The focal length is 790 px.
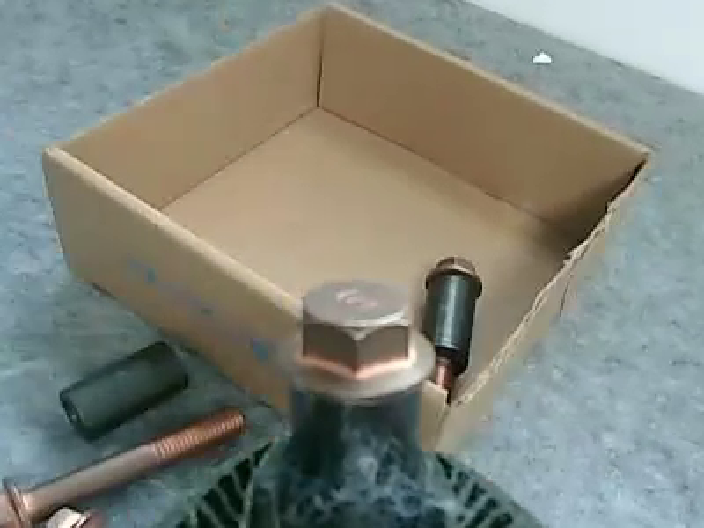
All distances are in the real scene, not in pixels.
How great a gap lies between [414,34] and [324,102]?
0.100m

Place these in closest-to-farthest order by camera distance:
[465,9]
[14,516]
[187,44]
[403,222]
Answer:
[14,516] → [403,222] → [187,44] → [465,9]

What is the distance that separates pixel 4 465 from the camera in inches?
9.12

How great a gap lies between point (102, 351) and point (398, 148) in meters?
0.161

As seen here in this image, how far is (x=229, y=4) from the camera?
0.444 meters

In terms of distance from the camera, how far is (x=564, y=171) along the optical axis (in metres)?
0.313

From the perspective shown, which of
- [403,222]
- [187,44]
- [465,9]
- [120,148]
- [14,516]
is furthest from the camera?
[465,9]

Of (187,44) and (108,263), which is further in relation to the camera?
(187,44)

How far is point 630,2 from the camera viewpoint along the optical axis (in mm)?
426

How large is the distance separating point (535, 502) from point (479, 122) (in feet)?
0.520

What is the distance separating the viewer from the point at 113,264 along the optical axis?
0.265 metres

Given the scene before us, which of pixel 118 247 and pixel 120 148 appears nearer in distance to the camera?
pixel 118 247

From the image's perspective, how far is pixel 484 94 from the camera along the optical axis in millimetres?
318

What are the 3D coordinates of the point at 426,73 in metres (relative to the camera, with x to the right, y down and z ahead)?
(0.031, -0.078, 0.329)

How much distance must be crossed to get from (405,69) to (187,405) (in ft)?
0.551

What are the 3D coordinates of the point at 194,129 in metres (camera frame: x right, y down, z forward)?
(-0.059, -0.051, 0.308)

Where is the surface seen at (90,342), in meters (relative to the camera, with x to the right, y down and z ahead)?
(-0.086, 0.026, 0.267)

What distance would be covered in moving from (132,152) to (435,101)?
125 millimetres

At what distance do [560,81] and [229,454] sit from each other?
0.920ft

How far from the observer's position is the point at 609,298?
0.306m

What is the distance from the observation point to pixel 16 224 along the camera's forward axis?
30.4 cm

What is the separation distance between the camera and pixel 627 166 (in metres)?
0.296

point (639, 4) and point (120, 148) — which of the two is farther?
point (639, 4)
